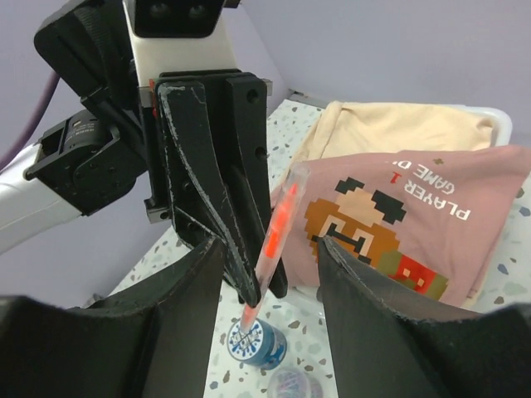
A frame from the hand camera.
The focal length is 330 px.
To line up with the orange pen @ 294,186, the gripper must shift right.
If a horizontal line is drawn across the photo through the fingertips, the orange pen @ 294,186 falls above it.
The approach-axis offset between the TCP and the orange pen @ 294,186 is 0.7 cm.
